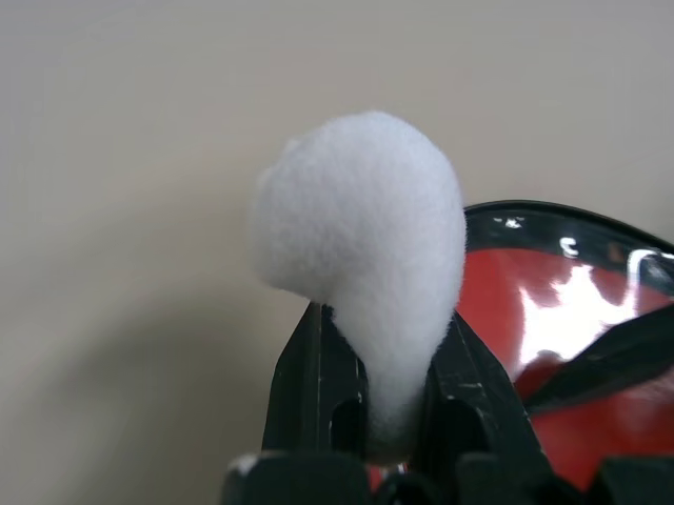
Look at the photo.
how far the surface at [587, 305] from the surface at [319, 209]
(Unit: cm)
15

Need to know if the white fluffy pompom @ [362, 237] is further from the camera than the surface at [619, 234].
no

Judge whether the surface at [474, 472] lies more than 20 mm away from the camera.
yes

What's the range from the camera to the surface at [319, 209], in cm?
6

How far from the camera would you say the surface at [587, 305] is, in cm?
16

